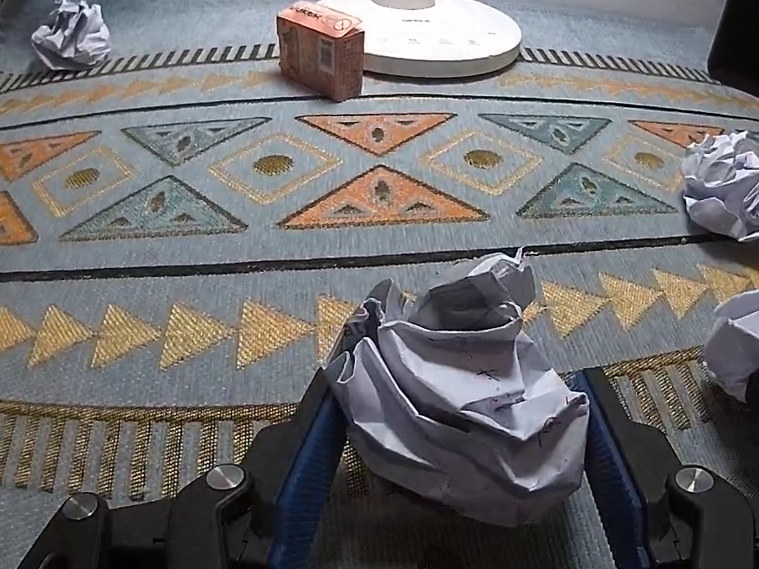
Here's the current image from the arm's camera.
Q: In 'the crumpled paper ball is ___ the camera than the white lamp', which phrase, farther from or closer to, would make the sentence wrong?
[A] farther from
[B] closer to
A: A
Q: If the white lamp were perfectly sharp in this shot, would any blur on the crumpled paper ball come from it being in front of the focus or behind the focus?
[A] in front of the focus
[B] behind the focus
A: A
